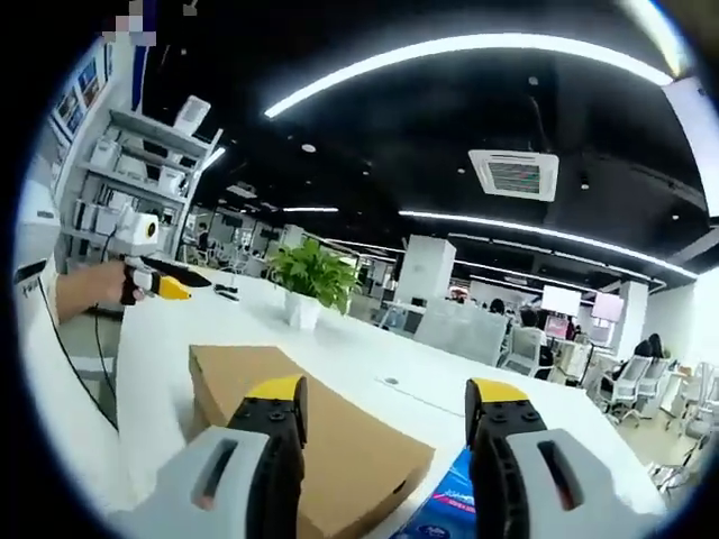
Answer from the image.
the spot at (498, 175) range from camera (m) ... 2.2
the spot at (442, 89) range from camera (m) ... 1.6
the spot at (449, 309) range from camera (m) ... 1.2
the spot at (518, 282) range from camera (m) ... 4.9
